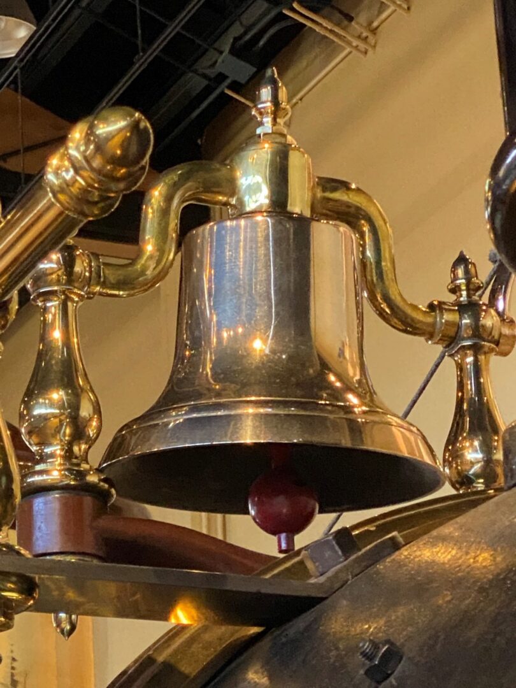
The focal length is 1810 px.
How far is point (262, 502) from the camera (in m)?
2.095
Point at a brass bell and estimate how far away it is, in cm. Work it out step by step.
Location: (269, 345)
Edge pixels: (246, 510), (269, 70)
Apparent span = sqrt((269 - 246)^2 + (510 - 70)^2) = 441 px
Real span ≈ 52.5 cm
Distance = focal length * real span / apparent span = 1810 * 52.5 / 441 = 215.5 cm
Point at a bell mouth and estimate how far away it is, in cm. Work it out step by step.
Location: (235, 464)
Edge pixels: (106, 455), (433, 455)
Apparent span = 433 - 106 = 327 px
Real span ≈ 39.6 cm
Distance = focal length * real span / apparent span = 1810 * 39.6 / 327 = 219.2 cm
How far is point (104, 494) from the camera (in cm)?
196.4
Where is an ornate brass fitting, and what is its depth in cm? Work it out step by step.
Location: (61, 383)
Edge pixels: (61, 248), (61, 488)
Apparent span = 488 - 248 = 240 px
Real span ≈ 26.1 cm
Distance = focal length * real span / apparent span = 1810 * 26.1 / 240 = 196.8 cm
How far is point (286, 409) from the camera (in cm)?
199.2
